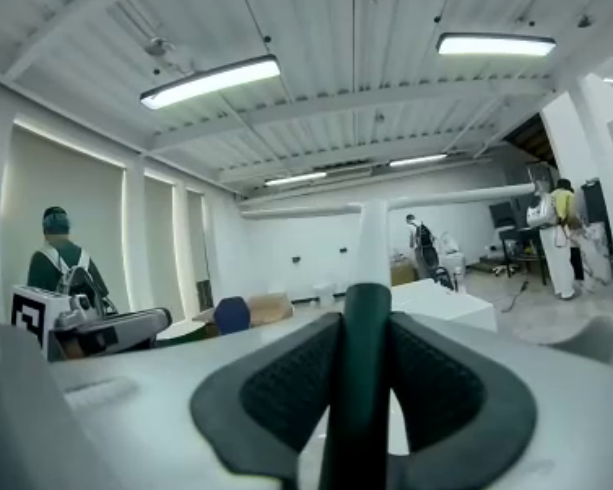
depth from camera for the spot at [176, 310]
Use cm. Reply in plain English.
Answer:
The spot at [176, 310] is at a depth of 379.8cm.
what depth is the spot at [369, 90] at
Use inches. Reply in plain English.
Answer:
Relative to the camera, the spot at [369, 90] sits at a depth of 93.3in.
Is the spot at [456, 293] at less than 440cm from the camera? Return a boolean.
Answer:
true
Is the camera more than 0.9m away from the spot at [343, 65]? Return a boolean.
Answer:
true
